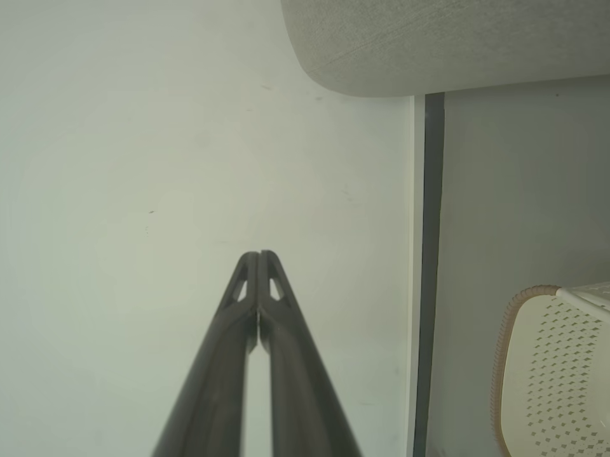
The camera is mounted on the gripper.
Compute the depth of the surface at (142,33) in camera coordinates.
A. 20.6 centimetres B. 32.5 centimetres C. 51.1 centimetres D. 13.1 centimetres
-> C. 51.1 centimetres
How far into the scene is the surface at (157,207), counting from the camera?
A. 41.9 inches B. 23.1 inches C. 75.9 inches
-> B. 23.1 inches
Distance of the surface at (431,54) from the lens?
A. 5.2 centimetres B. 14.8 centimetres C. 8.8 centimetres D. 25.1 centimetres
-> D. 25.1 centimetres
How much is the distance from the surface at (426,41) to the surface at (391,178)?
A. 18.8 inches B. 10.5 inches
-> A. 18.8 inches
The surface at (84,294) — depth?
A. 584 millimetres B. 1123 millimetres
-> A. 584 millimetres
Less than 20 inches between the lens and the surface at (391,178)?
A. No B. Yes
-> A. No
